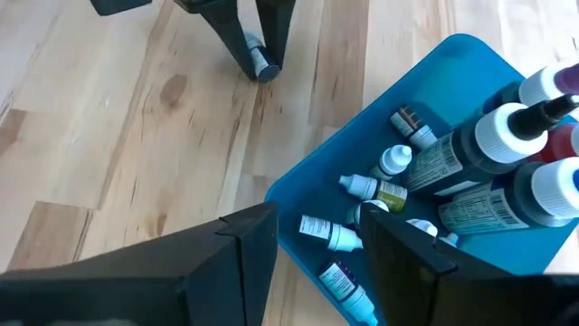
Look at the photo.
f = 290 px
Distance of the surface at column 349, row 290 from the lens?
~184 mm
The surface at column 386, row 135 or the surface at column 274, row 215: which one is nearer the camera?
the surface at column 274, row 215
How far into the scene is the surface at column 550, row 47, counting from the camera?
~286 mm
what is distance of the surface at column 429, row 92 to the camera
~231 mm
Determine the distance from the surface at column 386, row 135 to the surface at column 241, row 52.
~129 mm
